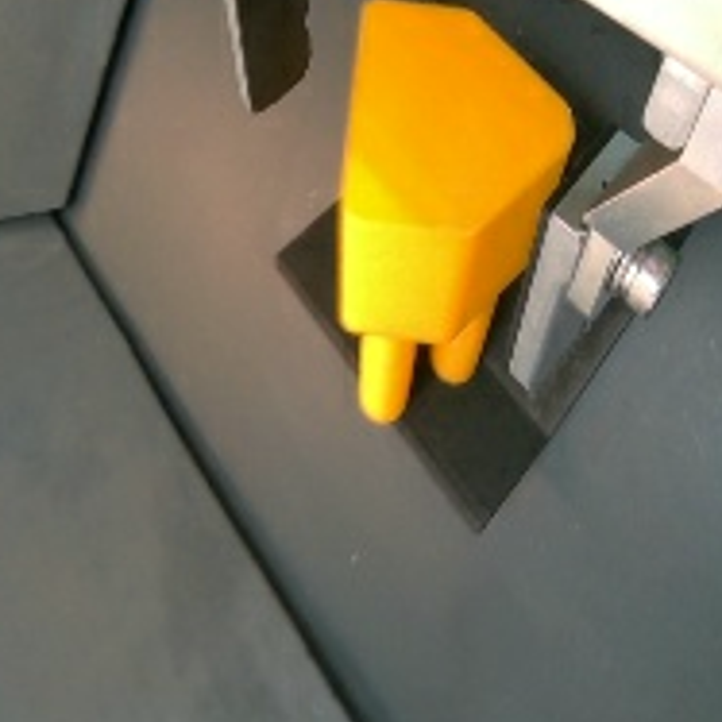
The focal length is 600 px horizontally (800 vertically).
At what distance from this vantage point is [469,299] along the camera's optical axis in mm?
163

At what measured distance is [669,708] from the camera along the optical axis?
0.749 feet

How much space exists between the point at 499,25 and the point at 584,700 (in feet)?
0.67

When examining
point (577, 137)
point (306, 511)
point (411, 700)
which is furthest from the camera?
point (306, 511)

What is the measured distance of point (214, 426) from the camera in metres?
0.34

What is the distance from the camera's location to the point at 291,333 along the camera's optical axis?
305 millimetres

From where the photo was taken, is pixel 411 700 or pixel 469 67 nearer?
pixel 469 67

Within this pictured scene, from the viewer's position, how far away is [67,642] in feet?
1.02

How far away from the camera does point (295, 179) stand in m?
0.29

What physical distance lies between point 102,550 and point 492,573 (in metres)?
0.21

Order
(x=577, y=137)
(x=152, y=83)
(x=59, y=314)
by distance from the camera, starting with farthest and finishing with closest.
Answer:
(x=59, y=314), (x=152, y=83), (x=577, y=137)

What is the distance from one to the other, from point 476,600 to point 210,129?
22.3 centimetres

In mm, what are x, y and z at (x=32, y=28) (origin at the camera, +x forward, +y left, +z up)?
(336, 189, 143)

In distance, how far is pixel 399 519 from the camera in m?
0.28

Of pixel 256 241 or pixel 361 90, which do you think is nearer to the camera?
pixel 361 90

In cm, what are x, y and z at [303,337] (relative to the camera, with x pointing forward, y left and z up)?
(30.2, 2.9, 0.9)

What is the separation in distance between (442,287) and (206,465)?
22.9cm

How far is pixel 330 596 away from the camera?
1.020 feet

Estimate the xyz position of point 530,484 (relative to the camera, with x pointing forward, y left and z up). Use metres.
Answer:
(0.247, -0.069, -0.038)

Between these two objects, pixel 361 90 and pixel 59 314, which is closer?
pixel 361 90

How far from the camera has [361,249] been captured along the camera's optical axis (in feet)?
0.49

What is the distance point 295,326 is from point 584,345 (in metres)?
0.14

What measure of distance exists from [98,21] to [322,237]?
18.6cm
